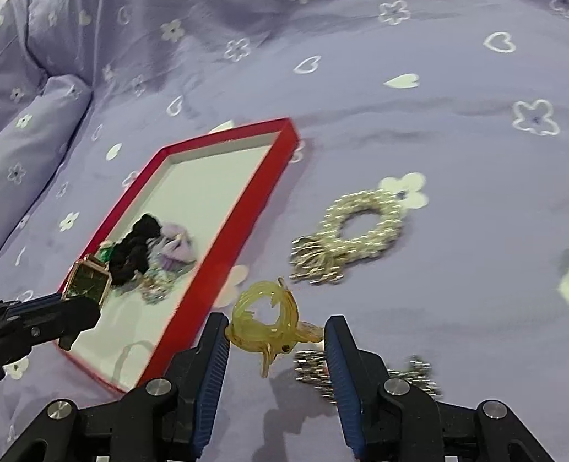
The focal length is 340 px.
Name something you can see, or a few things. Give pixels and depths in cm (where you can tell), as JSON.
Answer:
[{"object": "yellow translucent hair clip", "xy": [263, 316]}, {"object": "tray", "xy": [250, 221], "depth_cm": 27.7}]

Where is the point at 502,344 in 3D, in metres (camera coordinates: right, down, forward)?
(0.113, 0.058, 0.142)

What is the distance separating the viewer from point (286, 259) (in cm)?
24.4

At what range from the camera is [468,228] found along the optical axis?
19.4 cm

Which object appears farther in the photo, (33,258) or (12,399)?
(33,258)

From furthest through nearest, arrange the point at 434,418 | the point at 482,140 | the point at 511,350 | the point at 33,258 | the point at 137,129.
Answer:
the point at 137,129 > the point at 33,258 > the point at 482,140 > the point at 511,350 > the point at 434,418

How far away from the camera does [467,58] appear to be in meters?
0.295

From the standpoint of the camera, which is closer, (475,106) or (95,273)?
(95,273)

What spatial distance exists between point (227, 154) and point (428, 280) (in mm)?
278

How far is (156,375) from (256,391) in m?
0.067

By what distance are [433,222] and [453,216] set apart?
0.014m

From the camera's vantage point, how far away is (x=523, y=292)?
6.03 inches

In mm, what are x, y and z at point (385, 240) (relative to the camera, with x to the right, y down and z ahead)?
(66, 6, 213)

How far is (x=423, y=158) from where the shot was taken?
24.6 centimetres

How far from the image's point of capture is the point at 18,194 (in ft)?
1.858

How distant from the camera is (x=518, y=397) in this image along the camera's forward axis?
120 millimetres

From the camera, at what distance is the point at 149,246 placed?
337 mm

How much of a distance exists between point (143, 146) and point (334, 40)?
33.4cm
